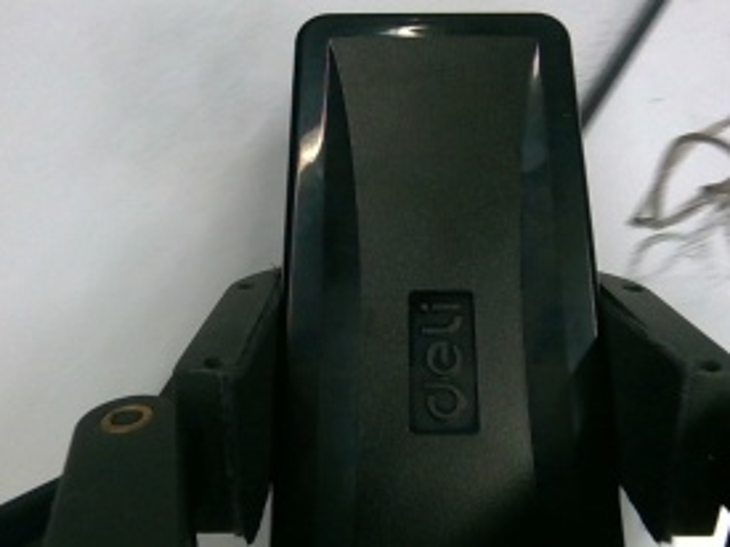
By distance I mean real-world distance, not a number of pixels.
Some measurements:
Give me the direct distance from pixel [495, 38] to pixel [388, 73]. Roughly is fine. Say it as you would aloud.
seventeen millimetres
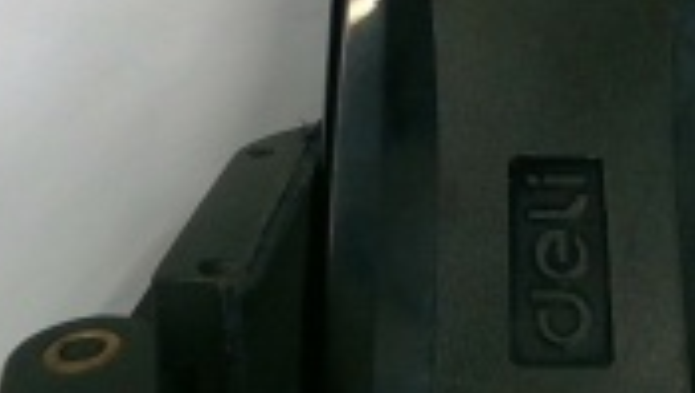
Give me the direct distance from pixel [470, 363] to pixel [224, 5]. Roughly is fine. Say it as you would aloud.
eighty-one millimetres
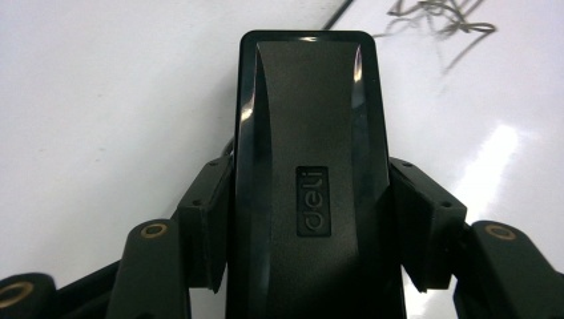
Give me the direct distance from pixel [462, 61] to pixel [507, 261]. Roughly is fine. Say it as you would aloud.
one hundred ten millimetres
